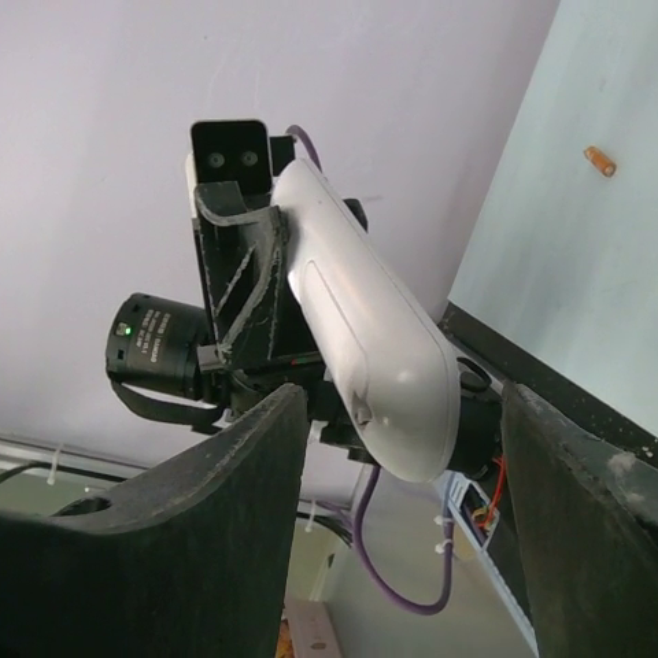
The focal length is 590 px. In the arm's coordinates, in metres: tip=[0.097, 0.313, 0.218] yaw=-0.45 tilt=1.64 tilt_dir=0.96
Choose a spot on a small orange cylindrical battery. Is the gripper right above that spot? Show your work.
Small orange cylindrical battery: at (596, 156)
Spot straight below the gripper: (404, 399)
Offset right in the image ≈ -0.026 m, ignoring height (the point only appears right of the landing spot because of the viewpoint)
Offset up in the image ≈ 0.351 m
Image right, in the arm's axes = (cos(yaw), sin(yaw)) = (cos(-0.45), sin(-0.45)) = (0.900, -0.435)
Image up, in the arm's axes = (-sin(yaw), cos(yaw)) = (0.435, 0.900)
Move = offset right × image right + offset up × image up = -0.026 × (0.900, -0.435) + 0.351 × (0.435, 0.900) = (0.129, 0.327) m
New position = tip + move = (0.097, 0.313) + (0.129, 0.327) = (0.226, 0.640) m
Distance to move = √(0.129² + 0.327²) = 0.352 m
Lined up (within 0.02 m)? 0.352 ≥ 0.02, so no
